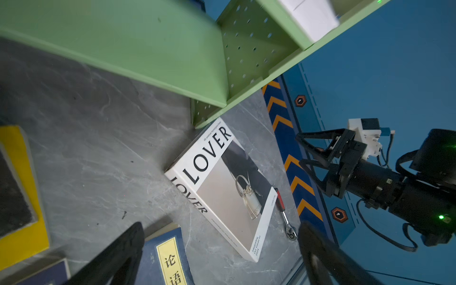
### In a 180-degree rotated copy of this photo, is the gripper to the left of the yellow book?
yes

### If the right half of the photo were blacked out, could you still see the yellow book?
yes

